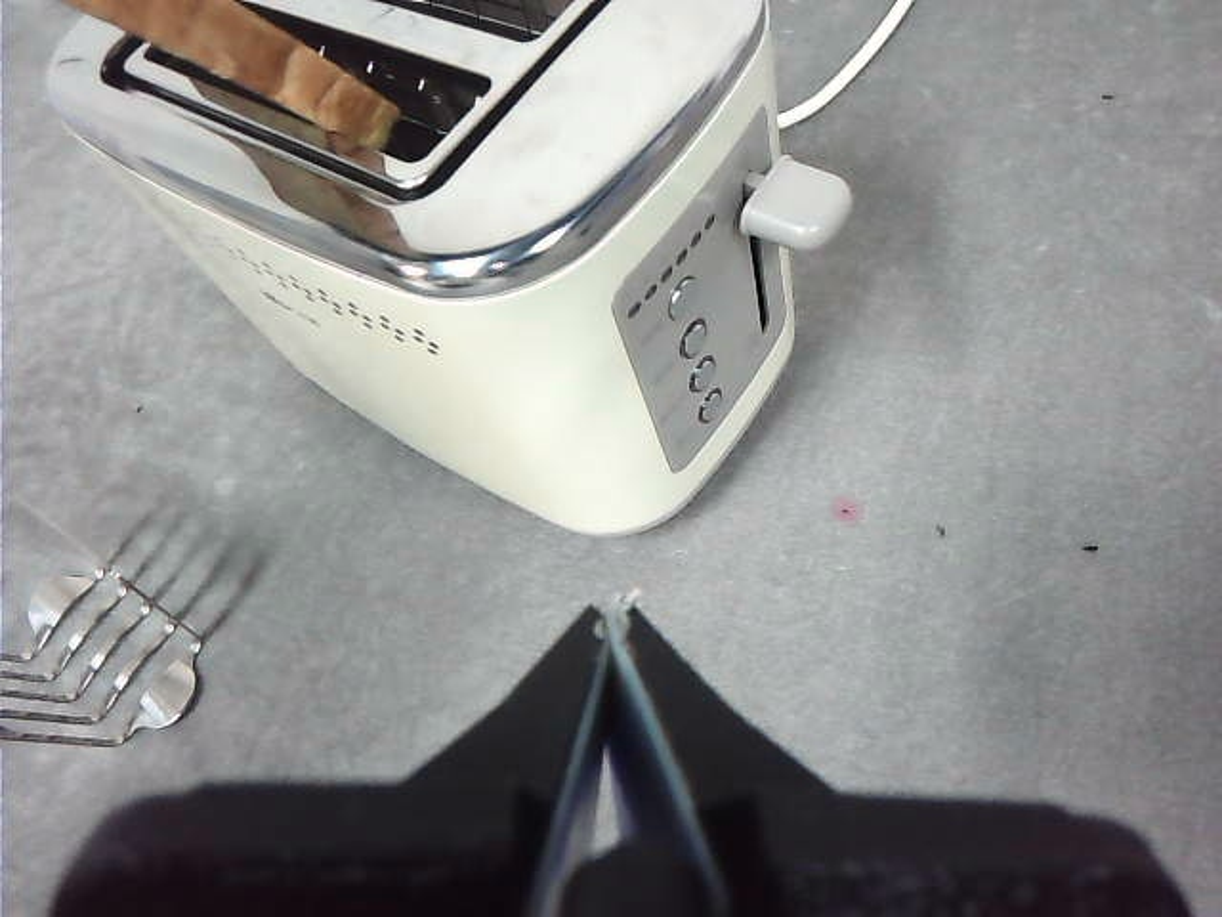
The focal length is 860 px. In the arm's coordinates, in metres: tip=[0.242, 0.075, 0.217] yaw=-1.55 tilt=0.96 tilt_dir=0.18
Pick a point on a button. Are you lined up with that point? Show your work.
Button: pixel (697, 333)
Going straight down, the gripper lands at: (747, 846)
Error right in the image ~ 0.004 m
Error up in the image ~ 0.140 m
Image right, in the arm's axes = (cos(yaw), sin(yaw)) = (cos(-1.55), sin(-1.55)) = (0.021, -1.000)
Image up, in the arm's axes = (-sin(yaw), cos(yaw)) = (1.000, 0.021)
Move = error right * image right + error up * image up = 0.004 * (0.021, -1.000) + 0.140 * (1.000, 0.021) = (0.140, -0.001) m
New position = tip + move = (0.242, 0.075) + (0.140, -0.001) = (0.382, 0.074) m
Length of the move = sqrt(0.140**2 + (-0.001)**2) = 0.140 m
Lined up (within 0.02 m)? 0.140 >= 0.02, so no
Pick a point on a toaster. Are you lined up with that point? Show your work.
Toaster: pixel (541, 285)
Going straight down, the gripper lands at: (747, 846)
Error right in the image ~ -0.030 m
Error up in the image ~ 0.109 m
Image right, in the arm's axes = (cos(yaw), sin(yaw)) = (cos(-1.55), sin(-1.55)) = (0.021, -1.000)
Image up, in the arm's axes = (-sin(yaw), cos(yaw)) = (1.000, 0.021)
Move = error right * image right + error up * image up = -0.030 * (0.021, -1.000) + 0.109 * (1.000, 0.021) = (0.108, 0.032) m
New position = tip + move = (0.242, 0.075) + (0.108, 0.032) = (0.350, 0.107) m
Length of the move = sqrt(0.108**2 + 0.032**2) = 0.113 m
Lined up (within 0.02 m)? 0.113 >= 0.02, so no
